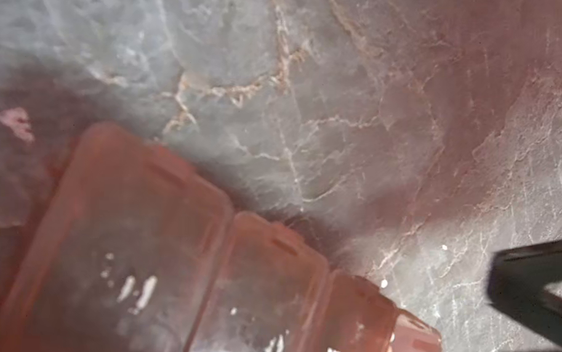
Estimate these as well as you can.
**Question:** depth from camera for the point at (x=218, y=145)
**Answer:** 4.0 inches

**Question:** Need depth of the point at (x=507, y=17) from the camera.
**Answer:** 7.6 inches

**Question:** Give an estimate of the distance between the point at (x=428, y=207) and the point at (x=326, y=145).
**Answer:** 2.2 inches

**Question:** Is the point at (x=326, y=145) or the point at (x=428, y=207) the nearer one?
**Answer:** the point at (x=326, y=145)

**Question:** distance the point at (x=210, y=351) and the point at (x=505, y=190)
**Answer:** 6.7 inches

